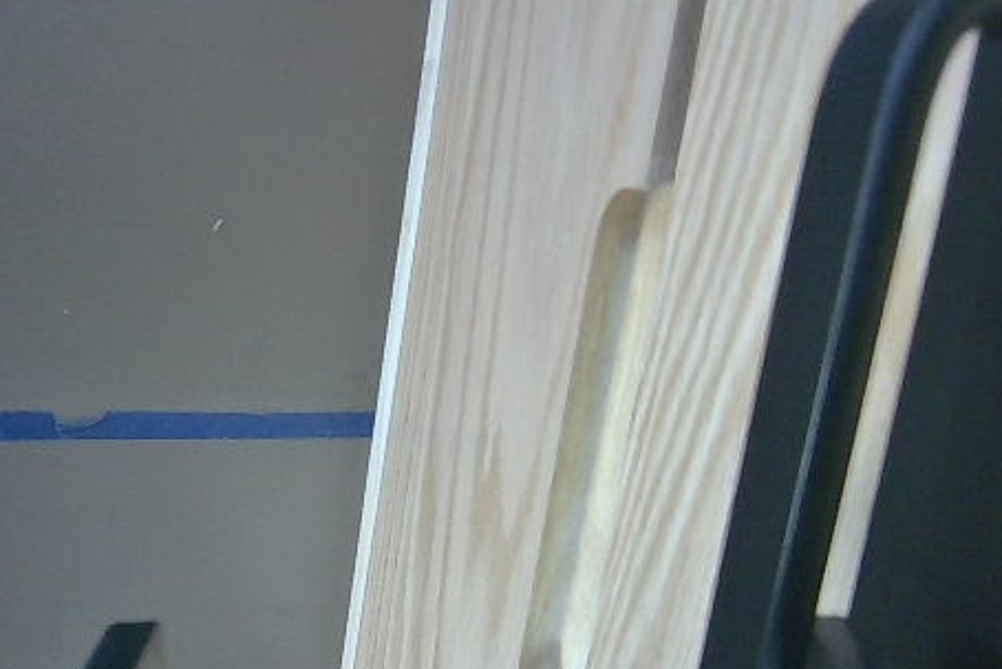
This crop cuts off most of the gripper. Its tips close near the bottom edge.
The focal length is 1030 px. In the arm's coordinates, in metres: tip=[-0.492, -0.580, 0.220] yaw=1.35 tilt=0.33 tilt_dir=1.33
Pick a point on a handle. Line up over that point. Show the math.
Handle: pixel (581, 524)
Spot straight below the gripper: (247, 390)
Gap right in the image ≈ 0.062 m
Gap up in the image ≈ -0.014 m
Image right, in the arm's axes = (cos(yaw), sin(yaw)) = (cos(1.35), sin(1.35)) = (0.219, 0.976)
Image up, in the arm's axes = (-sin(yaw), cos(yaw)) = (-0.976, 0.219)
Move = gap right × image right + gap up × image up = 0.062 × (0.219, 0.976) + (-0.014) × (-0.976, 0.219) = (0.027, 0.057) m
New position = tip + move = (-0.492, -0.580) + (0.027, 0.057) = (-0.465, -0.523) m
Distance to move = √(0.027² + 0.057²) = 0.063 m
Lined up before moving (within 0.02 m)? 0.063 ≥ 0.02, so no
